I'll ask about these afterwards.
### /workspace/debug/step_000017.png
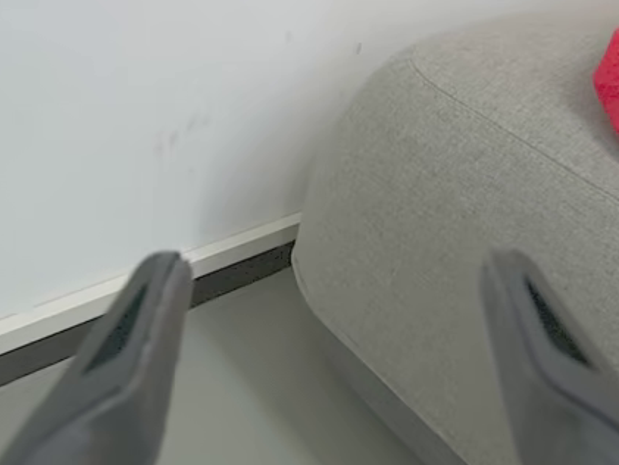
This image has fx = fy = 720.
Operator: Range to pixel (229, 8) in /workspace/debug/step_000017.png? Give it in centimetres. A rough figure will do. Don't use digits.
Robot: Fifty-five centimetres.
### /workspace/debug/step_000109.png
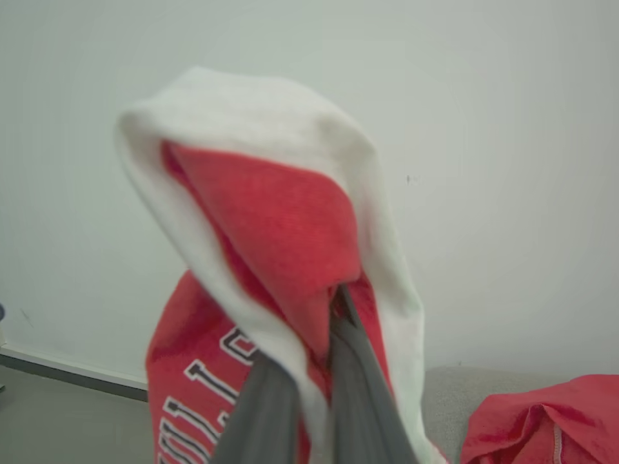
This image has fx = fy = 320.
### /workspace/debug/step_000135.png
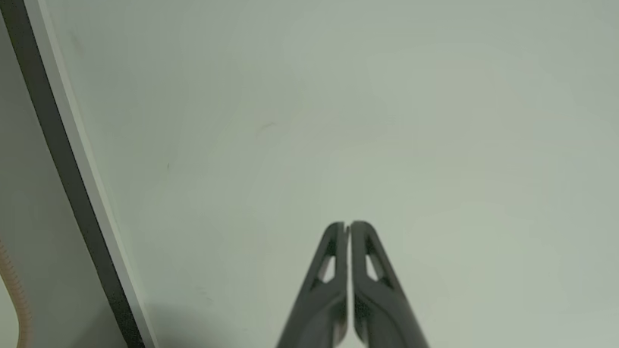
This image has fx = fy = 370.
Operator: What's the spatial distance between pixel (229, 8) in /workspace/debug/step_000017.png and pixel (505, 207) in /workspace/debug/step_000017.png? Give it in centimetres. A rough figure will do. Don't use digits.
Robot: Twenty-six centimetres.
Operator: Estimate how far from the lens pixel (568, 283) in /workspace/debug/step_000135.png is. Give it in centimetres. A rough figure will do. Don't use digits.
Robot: Sixty-seven centimetres.
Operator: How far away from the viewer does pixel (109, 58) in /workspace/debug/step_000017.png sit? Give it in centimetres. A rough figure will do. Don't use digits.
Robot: Fifty centimetres.
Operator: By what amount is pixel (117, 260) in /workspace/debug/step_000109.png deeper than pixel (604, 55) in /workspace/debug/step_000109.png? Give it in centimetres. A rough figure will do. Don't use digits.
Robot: Twenty-six centimetres.
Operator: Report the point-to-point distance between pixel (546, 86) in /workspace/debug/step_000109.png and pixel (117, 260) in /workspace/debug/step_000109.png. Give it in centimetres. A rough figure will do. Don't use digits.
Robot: Eighty-four centimetres.
